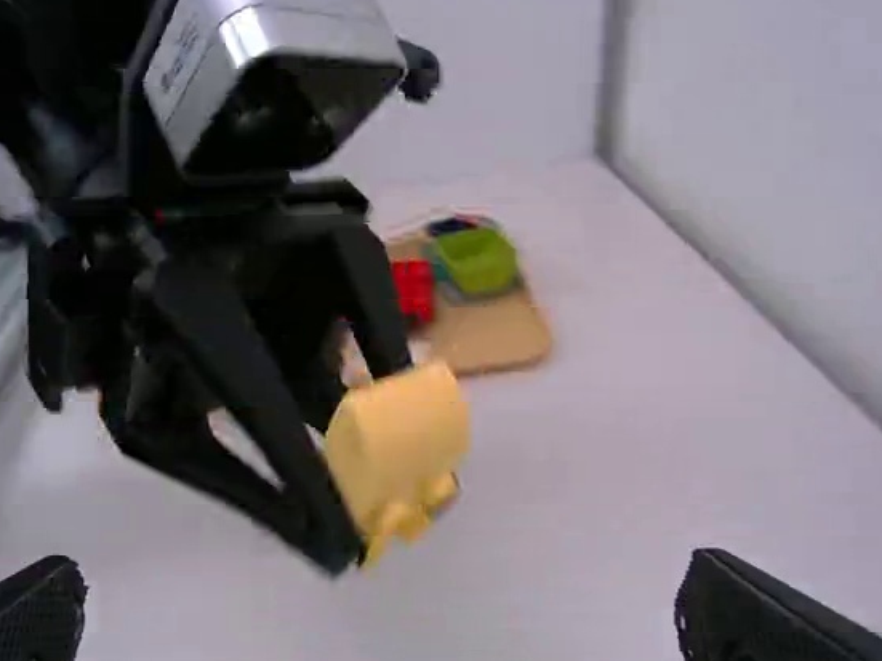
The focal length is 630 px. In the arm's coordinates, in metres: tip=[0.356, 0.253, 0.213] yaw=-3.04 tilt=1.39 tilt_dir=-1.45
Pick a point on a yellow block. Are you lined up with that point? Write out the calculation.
Yellow block: pixel (396, 447)
Going straight down, the gripper lands: below the picture
Offset right in the picture ≈ 0.000 m
Offset up in the picture ≈ 0.044 m
Picture right, in the arm's axes = (cos(yaw), sin(yaw)) = (cos(-3.04), sin(-3.04)) = (-0.995, -0.101)
Picture up, in the arm's axes = (-sin(yaw), cos(yaw)) = (0.101, -0.995)
Move = offset right · picture right + offset up · picture up = 0.000 · (-0.995, -0.101) + 0.044 · (0.101, -0.995) = (0.004, -0.044) m
New position = tip + move = (0.356, 0.253) + (0.004, -0.044) = (0.360, 0.209) m
Length of the move = √(0.004² + (-0.044)²) = 0.044 m
Lined up (within 0.02 m)? 0.044 ≥ 0.02, so no
